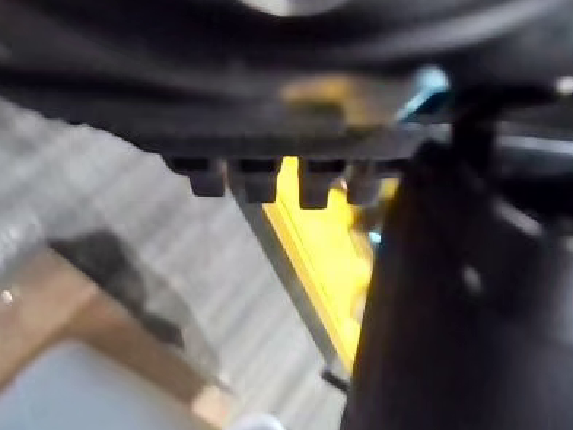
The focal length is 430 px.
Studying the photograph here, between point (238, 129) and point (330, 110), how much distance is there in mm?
14

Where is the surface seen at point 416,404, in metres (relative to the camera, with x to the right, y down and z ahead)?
(0.016, 0.024, 0.055)

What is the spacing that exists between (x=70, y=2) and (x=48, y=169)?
0.693 m

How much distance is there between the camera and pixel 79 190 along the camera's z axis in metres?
0.694

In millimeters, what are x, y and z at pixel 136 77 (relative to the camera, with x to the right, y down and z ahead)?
(-17, -16, 51)

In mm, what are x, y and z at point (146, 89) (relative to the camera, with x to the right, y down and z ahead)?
(-16, -15, 52)

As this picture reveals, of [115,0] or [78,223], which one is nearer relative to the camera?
[115,0]

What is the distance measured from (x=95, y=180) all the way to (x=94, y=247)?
0.377ft

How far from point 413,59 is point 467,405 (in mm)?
40

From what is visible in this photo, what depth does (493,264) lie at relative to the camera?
0.047 meters

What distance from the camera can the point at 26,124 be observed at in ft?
2.033

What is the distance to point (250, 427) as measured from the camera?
13.22 inches

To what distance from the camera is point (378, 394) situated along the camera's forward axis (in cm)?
6.1

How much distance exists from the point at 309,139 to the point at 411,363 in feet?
0.136

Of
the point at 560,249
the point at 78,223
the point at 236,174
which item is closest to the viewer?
the point at 560,249

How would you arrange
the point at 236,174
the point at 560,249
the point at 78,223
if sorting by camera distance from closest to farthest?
the point at 560,249
the point at 236,174
the point at 78,223

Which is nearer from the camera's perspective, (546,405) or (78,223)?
(546,405)

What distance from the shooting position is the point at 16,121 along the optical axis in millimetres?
611

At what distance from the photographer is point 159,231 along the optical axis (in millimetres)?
825

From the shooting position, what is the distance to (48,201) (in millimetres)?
667

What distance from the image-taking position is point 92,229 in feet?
2.390

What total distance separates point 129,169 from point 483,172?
756 mm

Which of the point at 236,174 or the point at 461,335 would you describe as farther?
the point at 236,174
